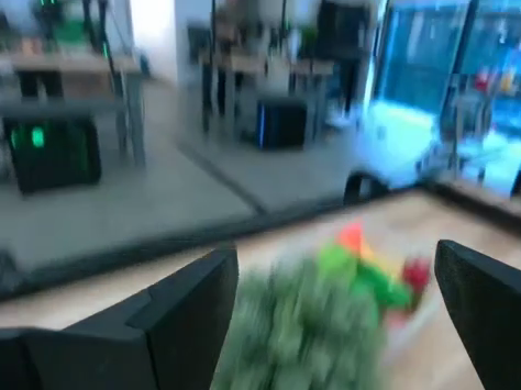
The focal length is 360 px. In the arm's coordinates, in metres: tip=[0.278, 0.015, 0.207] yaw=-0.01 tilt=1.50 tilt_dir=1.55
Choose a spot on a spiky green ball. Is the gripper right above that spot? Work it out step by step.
Spiky green ball: pixel (310, 318)
Going straight down, the gripper lands: below the picture
Offset right in the picture ~ 0.011 m
Offset up in the picture ~ 0.080 m
Picture right, in the arm's axes = (cos(yaw), sin(yaw)) = (cos(-0.01), sin(-0.01)) = (1.000, -0.010)
Picture up, in the arm's axes = (-sin(yaw), cos(yaw)) = (0.010, 1.000)
Move = offset right * picture right + offset up * picture up = 0.011 * (1.000, -0.010) + 0.080 * (0.010, 1.000) = (0.012, 0.080) m
New position = tip + move = (0.278, 0.015) + (0.012, 0.080) = (0.290, 0.095) m
Length of the move = sqrt(0.012**2 + 0.080**2) = 0.081 m
Lined up (within 0.02 m)? 0.081 >= 0.02, so no
